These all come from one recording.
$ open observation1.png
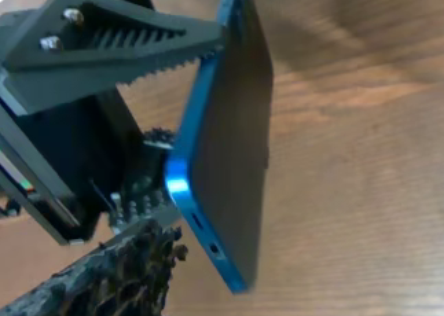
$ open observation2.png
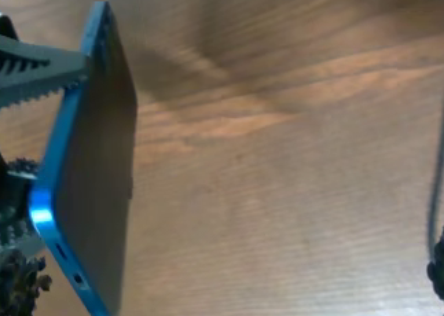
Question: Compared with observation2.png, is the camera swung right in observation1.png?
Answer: no

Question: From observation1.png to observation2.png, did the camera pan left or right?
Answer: right

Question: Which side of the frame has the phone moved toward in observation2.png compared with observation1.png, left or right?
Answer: left

